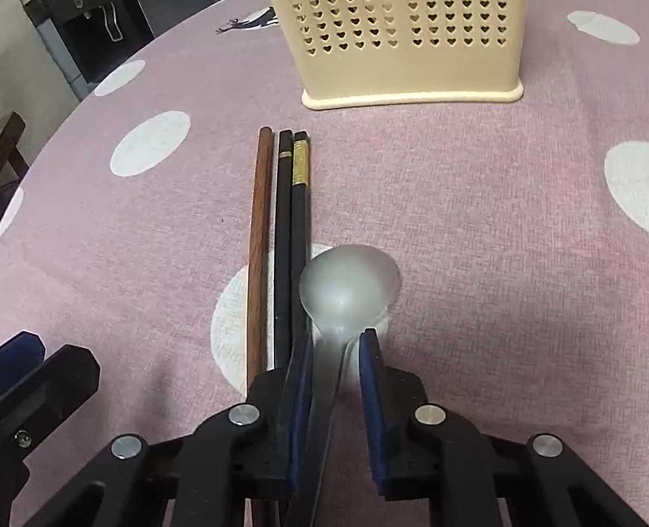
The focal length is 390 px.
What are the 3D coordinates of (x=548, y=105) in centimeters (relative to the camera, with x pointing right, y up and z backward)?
(12.8, 8.9, -18.1)

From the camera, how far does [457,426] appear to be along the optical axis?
2.92 inches

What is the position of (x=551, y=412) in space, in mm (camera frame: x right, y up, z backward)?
(74, -50, -104)

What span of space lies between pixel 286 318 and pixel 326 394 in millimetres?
32

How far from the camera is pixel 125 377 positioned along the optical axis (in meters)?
0.150

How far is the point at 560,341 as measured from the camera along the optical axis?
0.381 ft

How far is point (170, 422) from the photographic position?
0.134m

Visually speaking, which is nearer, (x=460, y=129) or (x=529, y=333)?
(x=529, y=333)

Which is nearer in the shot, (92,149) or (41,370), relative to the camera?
(41,370)

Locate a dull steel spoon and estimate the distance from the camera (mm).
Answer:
[335,316], 139 mm

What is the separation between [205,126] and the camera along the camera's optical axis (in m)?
0.242

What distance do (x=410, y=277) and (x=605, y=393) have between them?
8.7 cm

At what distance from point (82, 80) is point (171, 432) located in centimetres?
111.2

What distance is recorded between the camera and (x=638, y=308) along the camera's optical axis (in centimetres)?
11.2

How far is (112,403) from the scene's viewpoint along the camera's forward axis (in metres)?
0.144

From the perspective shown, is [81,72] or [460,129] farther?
[81,72]

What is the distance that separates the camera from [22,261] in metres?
0.219

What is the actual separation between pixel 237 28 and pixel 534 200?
34.5 centimetres
